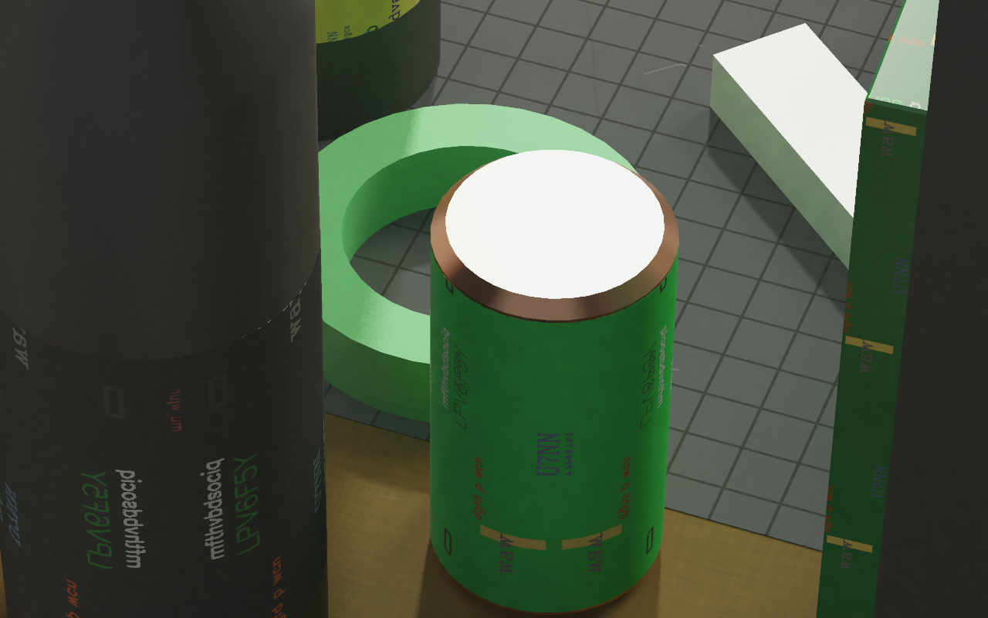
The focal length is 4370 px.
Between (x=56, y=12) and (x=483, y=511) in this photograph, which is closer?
(x=56, y=12)

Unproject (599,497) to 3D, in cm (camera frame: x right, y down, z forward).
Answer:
(2.9, 5.1, 118.5)

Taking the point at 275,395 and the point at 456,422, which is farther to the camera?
the point at 456,422

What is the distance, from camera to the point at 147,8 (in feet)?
3.313

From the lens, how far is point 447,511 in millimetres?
1208

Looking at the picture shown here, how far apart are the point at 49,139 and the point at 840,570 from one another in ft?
0.849

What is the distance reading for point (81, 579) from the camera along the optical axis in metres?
1.131

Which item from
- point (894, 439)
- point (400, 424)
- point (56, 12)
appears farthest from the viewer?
point (400, 424)

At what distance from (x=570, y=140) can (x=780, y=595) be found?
17.5 cm

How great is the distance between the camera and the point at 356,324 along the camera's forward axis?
1.268 meters

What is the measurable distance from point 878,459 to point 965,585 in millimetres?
152

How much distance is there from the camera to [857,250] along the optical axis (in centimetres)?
107.5

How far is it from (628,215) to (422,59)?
0.223 meters

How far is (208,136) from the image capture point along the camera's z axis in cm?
102.6

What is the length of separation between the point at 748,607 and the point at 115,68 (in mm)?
298

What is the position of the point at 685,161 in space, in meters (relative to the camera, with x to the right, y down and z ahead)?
(0.059, -0.046, 1.356)

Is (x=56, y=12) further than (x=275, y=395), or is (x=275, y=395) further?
(x=275, y=395)

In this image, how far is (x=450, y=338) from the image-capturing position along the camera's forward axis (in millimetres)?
1160

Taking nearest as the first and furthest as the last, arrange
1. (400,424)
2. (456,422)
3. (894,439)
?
(894,439) → (456,422) → (400,424)

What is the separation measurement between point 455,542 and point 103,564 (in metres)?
0.125

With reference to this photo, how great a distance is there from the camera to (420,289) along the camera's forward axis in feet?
4.310

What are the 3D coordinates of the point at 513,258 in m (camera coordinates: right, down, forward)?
(0.005, -0.013, 1.146)

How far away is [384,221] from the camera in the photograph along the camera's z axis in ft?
4.371
